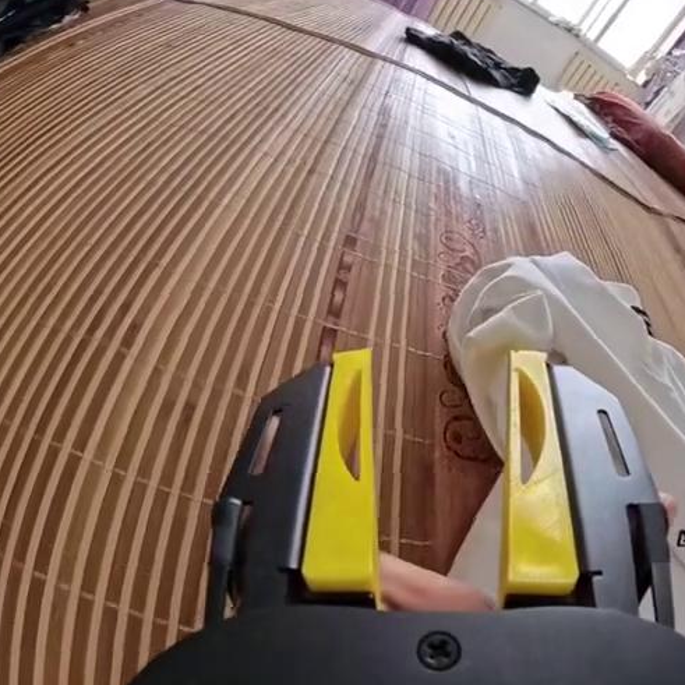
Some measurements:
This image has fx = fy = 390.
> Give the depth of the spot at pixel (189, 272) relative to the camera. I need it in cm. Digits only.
17.5
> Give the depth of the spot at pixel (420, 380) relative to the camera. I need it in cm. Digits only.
17.7
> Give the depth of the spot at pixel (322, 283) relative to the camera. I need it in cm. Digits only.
19.6
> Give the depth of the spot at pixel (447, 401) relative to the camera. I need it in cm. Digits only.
17.4
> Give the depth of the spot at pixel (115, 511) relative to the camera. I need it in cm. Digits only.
11.0
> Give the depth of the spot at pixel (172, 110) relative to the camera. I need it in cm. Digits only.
25.4
